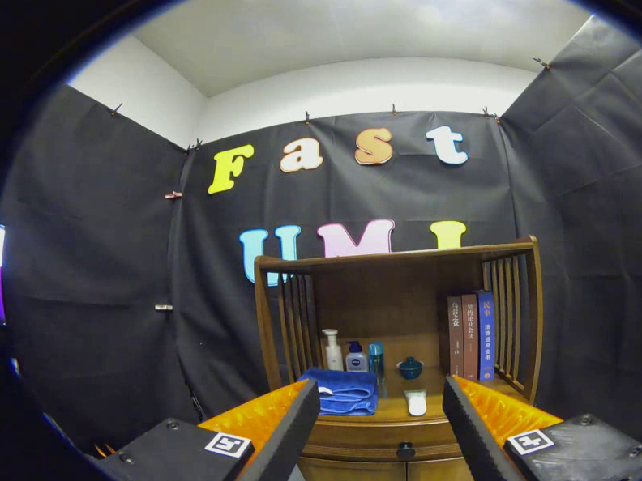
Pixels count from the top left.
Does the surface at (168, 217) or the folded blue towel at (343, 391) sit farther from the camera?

surface at (168, 217)

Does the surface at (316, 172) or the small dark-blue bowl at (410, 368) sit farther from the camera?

surface at (316, 172)

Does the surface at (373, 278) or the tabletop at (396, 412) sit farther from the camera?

surface at (373, 278)

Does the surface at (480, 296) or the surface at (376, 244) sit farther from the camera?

surface at (376, 244)

